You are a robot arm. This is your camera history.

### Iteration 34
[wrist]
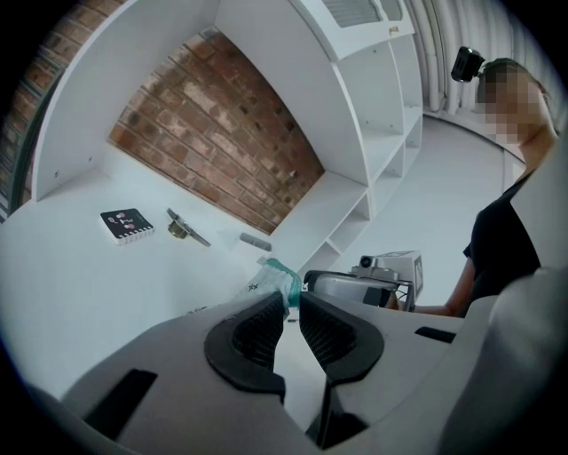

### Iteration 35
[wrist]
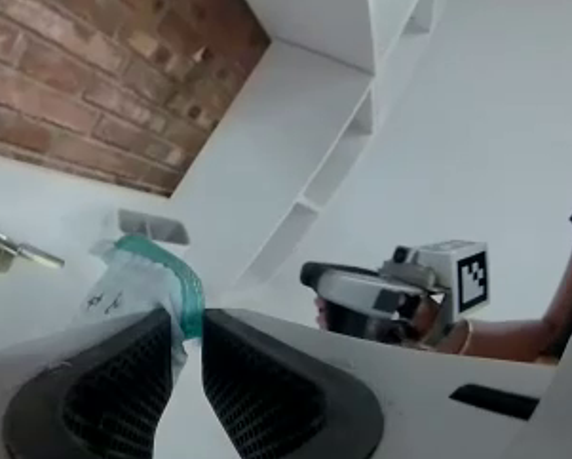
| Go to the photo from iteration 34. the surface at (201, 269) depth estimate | 0.278 metres |
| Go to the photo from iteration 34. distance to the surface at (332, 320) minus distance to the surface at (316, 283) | -0.045 metres |
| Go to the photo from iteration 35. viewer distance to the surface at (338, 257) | 0.971 metres |
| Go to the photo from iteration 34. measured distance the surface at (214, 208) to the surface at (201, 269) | 0.231 metres |
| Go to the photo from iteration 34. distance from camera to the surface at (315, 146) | 0.489 metres |
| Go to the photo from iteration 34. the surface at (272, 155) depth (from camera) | 0.516 metres |
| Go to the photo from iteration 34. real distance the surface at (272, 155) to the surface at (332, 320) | 0.579 metres |
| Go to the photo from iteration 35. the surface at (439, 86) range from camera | 0.826 metres |
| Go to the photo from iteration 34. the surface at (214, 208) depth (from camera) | 0.430 metres |
